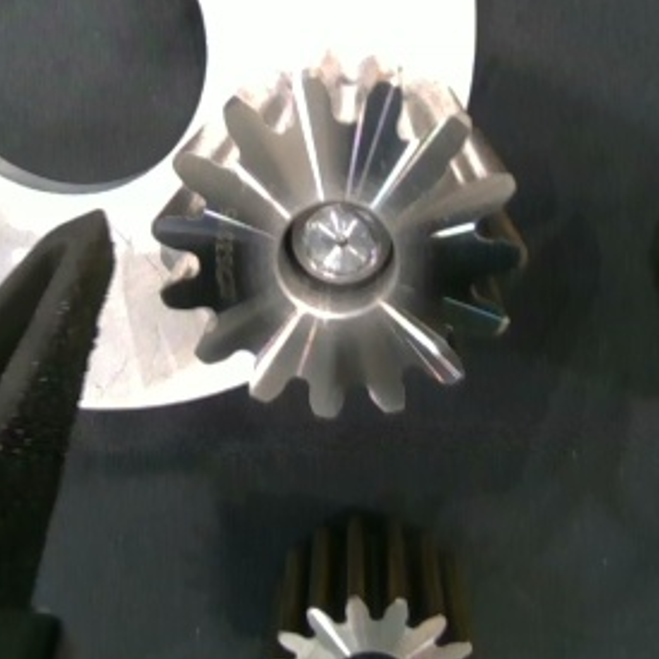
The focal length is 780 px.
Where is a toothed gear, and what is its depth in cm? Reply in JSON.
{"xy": [334, 216], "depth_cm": 10.7}
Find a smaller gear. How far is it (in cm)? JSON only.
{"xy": [365, 569], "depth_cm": 15.8}
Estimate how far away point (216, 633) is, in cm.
18.2
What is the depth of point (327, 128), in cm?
10.3
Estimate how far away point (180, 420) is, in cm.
16.2
